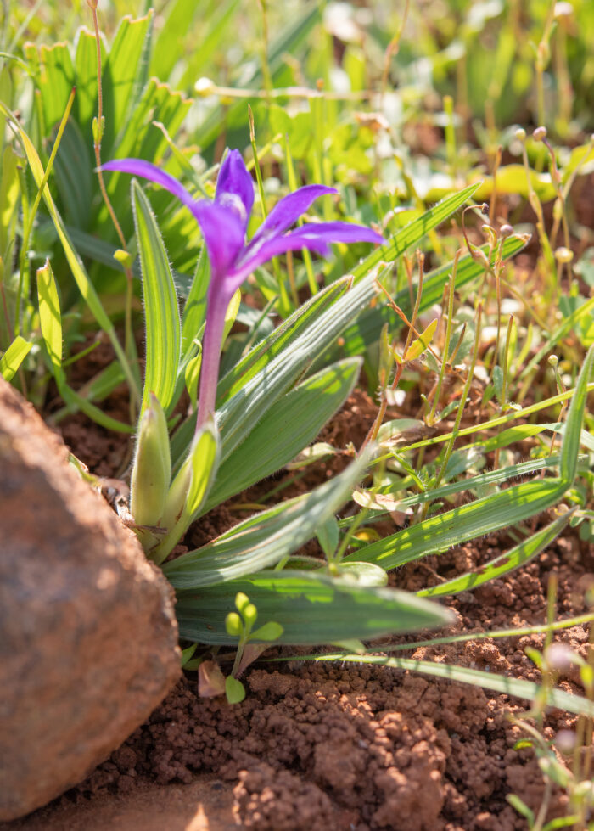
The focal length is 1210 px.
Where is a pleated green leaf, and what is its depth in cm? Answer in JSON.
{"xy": [308, 609], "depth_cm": 25.6}
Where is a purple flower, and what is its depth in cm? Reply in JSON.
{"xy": [235, 249], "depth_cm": 25.1}
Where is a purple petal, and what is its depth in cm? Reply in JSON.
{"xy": [297, 243], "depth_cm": 24.9}
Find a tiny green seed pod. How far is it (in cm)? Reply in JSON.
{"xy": [150, 467], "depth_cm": 26.3}
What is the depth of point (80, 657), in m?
0.231
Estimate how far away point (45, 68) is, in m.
0.334
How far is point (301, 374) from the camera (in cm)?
28.4
